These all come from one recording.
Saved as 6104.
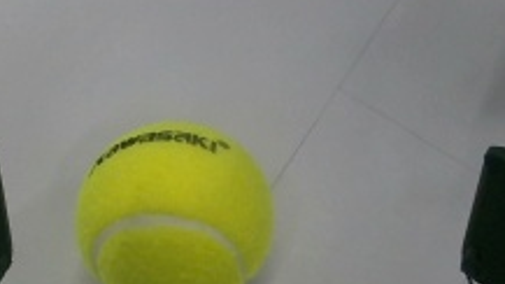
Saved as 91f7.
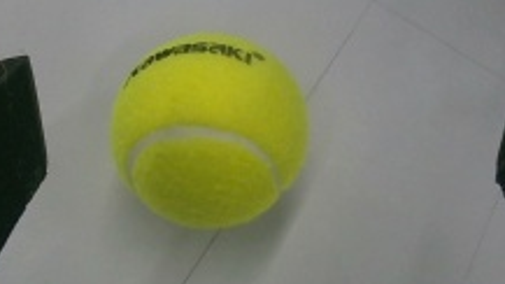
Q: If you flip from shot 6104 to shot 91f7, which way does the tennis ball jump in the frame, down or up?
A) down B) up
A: B
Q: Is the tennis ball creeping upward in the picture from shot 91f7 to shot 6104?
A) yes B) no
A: B
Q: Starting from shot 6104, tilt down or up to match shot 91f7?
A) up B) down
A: B
